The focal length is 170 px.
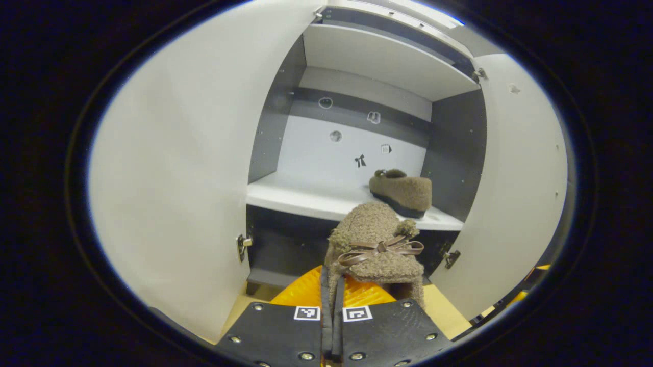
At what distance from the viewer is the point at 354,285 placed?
0.093 meters

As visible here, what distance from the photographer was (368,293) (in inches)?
3.28

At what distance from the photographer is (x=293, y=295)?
8.2cm

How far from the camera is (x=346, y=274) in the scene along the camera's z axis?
0.341 ft

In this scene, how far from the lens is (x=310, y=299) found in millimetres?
78

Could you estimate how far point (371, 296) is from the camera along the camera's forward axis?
0.081 m

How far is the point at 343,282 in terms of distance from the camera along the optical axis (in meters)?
0.094
